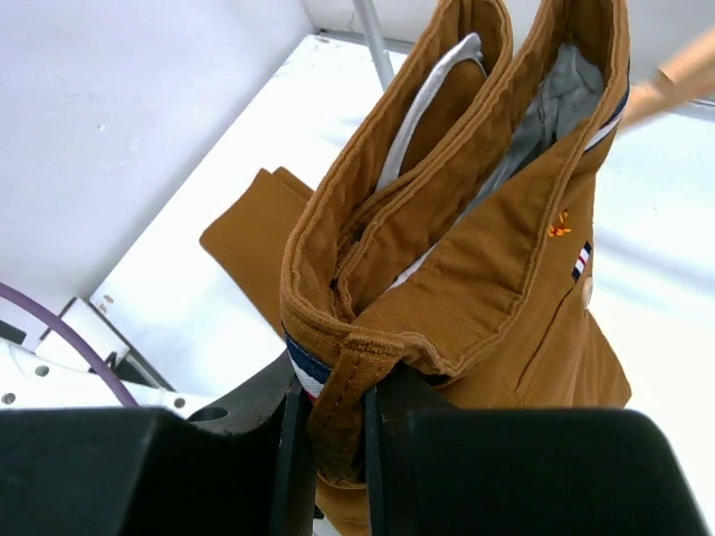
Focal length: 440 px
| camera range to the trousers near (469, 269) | 15.7 cm. |
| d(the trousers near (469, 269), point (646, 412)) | 41.7 cm. |
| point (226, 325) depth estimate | 68.1 cm. |
